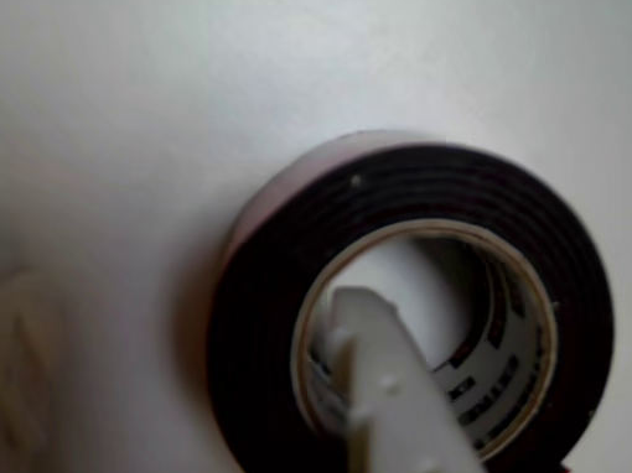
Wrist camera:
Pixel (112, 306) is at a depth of 11.6 centimeters.
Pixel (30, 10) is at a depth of 9.3 centimeters.
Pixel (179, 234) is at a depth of 11.7 centimeters.
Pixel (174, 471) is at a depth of 13.2 centimeters.
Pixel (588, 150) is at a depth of 14.2 centimeters.
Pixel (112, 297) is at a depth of 11.6 centimeters.
